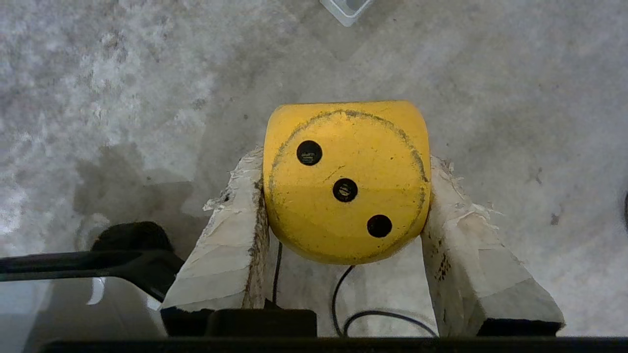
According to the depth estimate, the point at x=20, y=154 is 554 mm from the camera.
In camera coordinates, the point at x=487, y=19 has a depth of 486 mm.
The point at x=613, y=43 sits 482 mm from the camera.
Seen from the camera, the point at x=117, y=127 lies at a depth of 539 mm.
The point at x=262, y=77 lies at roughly 515 mm from the camera.
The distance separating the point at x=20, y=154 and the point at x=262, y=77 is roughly 454 mm.
